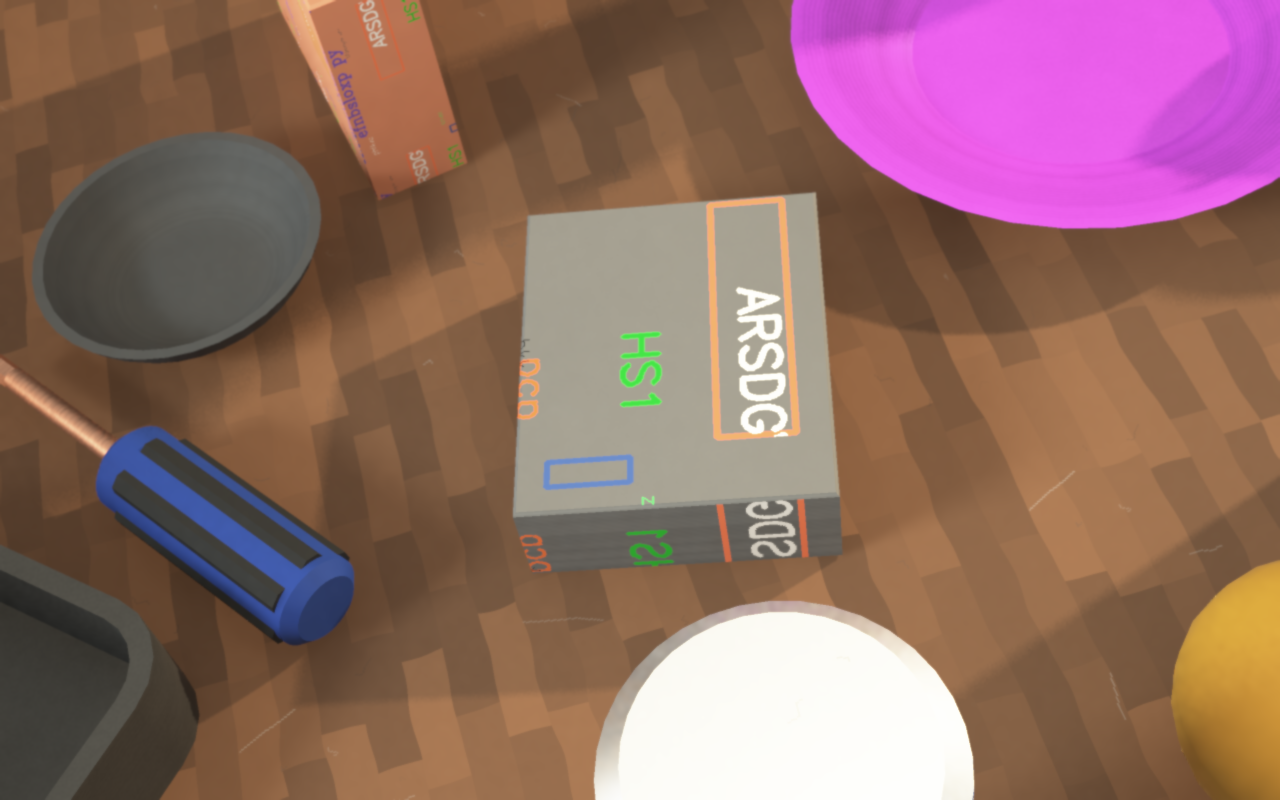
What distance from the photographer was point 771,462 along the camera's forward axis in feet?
1.274

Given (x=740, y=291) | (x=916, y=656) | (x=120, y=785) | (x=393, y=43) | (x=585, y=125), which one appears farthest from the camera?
(x=585, y=125)

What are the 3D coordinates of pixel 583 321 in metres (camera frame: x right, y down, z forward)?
(-0.014, -0.019, 0.418)

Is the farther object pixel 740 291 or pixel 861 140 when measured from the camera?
pixel 861 140

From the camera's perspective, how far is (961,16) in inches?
19.55

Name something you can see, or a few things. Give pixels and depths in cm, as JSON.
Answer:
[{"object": "screwdriver", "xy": [209, 522], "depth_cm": 40.2}]

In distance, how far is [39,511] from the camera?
0.440m

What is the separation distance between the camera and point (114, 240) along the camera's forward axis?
1.577ft

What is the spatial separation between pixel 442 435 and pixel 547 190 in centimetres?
8.5

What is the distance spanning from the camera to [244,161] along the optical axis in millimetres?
481

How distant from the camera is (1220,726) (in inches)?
12.85

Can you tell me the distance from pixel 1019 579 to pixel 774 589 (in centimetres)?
5.7

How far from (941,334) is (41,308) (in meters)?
0.237

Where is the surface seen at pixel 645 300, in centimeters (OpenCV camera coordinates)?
(0.1, -2.5, 42.0)

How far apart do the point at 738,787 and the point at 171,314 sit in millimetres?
285

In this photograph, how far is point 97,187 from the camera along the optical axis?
47.8 centimetres

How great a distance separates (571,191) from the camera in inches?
18.95

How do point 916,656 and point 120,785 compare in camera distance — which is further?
point 120,785
